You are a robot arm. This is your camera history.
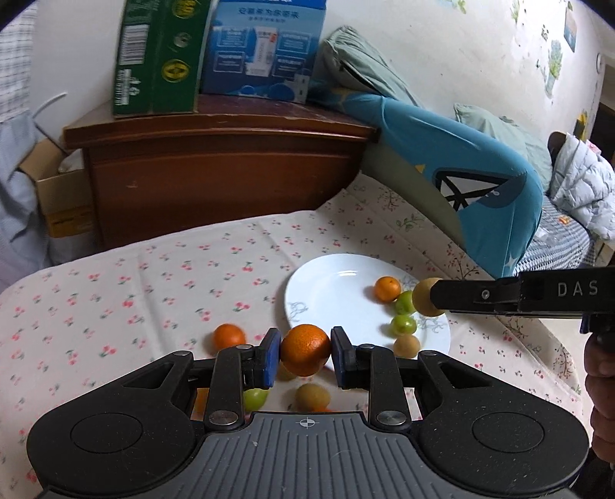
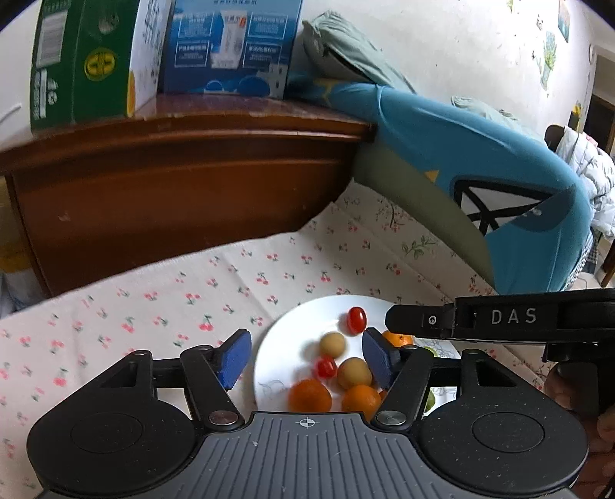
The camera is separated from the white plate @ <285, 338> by 25.0 centimeters.
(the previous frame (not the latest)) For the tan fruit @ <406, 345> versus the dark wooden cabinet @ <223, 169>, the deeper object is the dark wooden cabinet.
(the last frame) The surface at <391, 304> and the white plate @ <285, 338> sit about 12.8 centimeters from each other.
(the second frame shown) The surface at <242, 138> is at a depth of 29.4 centimeters.
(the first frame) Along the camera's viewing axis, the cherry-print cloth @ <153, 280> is 30.3 centimeters out.
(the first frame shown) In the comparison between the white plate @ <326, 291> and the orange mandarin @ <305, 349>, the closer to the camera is the orange mandarin.
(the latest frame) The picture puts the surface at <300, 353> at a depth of 24.5 centimeters.
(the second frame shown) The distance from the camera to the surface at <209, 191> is 31.8 centimeters.
